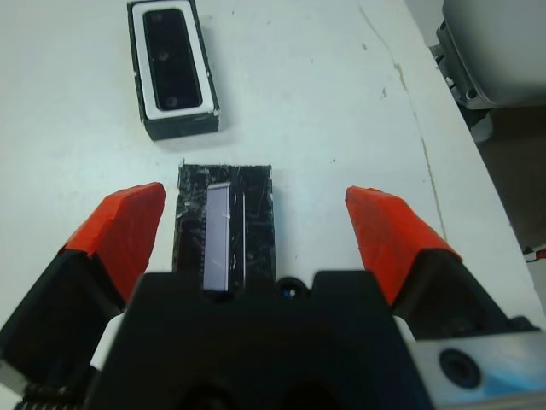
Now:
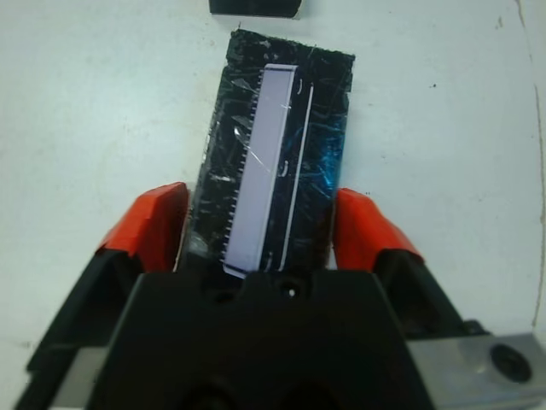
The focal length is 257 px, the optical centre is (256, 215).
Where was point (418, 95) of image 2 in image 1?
[324, 171]
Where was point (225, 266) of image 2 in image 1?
hidden
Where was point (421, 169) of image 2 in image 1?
[337, 230]
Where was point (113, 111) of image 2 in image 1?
hidden
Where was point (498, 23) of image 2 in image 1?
[382, 94]
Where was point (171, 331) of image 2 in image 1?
on the gripper
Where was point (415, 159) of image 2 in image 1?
[331, 222]
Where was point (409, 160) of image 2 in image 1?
[327, 224]
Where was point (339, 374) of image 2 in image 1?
on the gripper
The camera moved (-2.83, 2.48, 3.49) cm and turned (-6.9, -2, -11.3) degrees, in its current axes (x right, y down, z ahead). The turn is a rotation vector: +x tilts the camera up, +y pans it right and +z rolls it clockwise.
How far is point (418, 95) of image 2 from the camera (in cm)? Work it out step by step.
Same point in image 1: (324, 171)
Lens distortion: small
With the camera's turn undone = (324, 171) rotated by (6.9, 2, 11.3) degrees = (346, 154)
Disparity in x = 346 - 418 = -72 px
Pixels from centre = 346 - 256 = 90 px
Depth = (focal length * move right - pixels from centre * move ahead) / disparity = (257 * (-2.83) - 90 * 3.49) / (-72) = (-727.31 - 314.1) / (-72) = -1041.41 / (-72) = 14.5 cm
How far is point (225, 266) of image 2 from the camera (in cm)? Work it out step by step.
Same point in image 1: hidden, so can't triangulate
Depth ~ 9.7 cm
